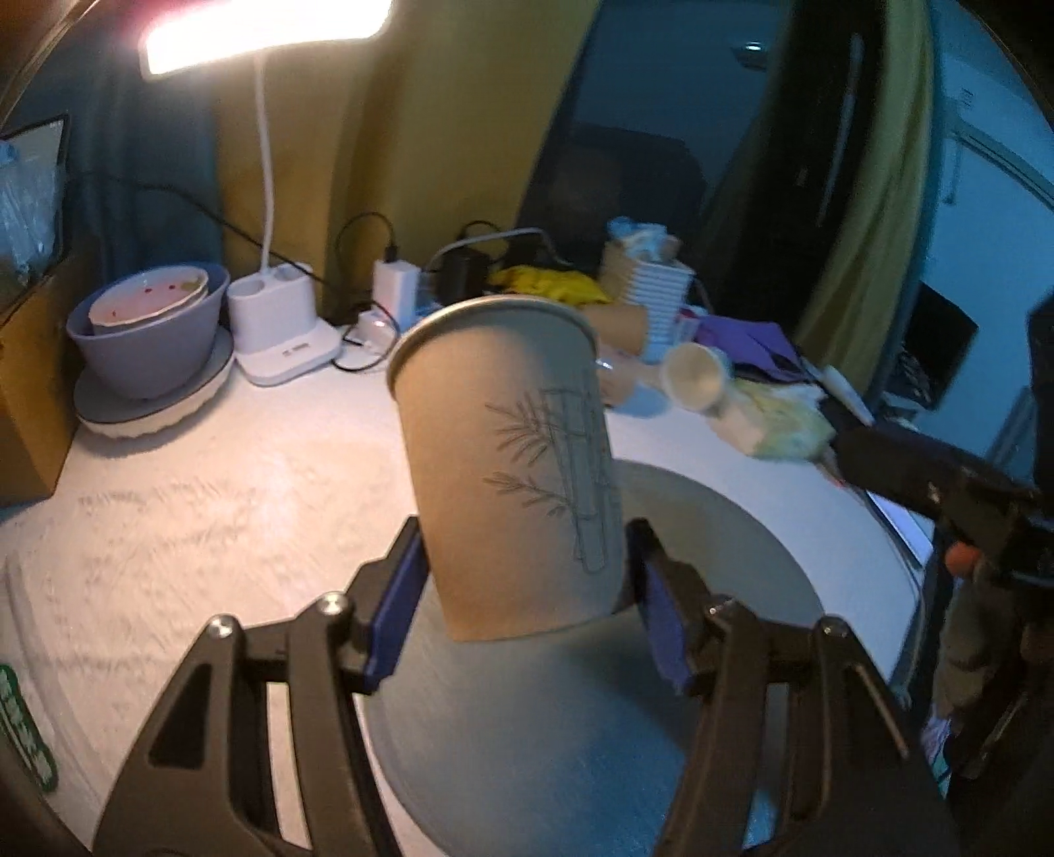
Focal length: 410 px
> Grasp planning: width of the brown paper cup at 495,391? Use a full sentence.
The true width of the brown paper cup at 495,391 is 2.1 inches.
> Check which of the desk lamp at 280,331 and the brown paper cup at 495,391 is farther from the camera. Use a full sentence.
From the camera's viewpoint, the farther of the desk lamp at 280,331 and the brown paper cup at 495,391 is the desk lamp.
